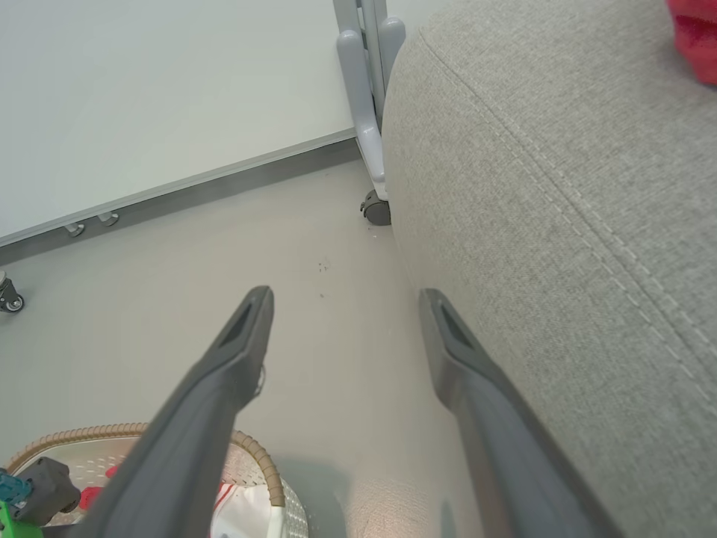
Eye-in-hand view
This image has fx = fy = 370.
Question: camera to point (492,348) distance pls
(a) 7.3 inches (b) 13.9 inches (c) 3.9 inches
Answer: (a) 7.3 inches

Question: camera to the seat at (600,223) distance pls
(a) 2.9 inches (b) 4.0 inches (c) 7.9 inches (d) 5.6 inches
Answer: (d) 5.6 inches

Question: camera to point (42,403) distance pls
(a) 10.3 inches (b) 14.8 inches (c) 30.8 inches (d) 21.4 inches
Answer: (d) 21.4 inches

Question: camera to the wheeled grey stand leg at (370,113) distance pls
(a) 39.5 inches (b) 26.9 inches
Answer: (b) 26.9 inches

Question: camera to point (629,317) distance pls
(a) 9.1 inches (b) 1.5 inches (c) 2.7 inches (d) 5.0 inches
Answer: (d) 5.0 inches

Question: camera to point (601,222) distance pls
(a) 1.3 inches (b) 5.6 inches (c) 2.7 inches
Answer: (b) 5.6 inches

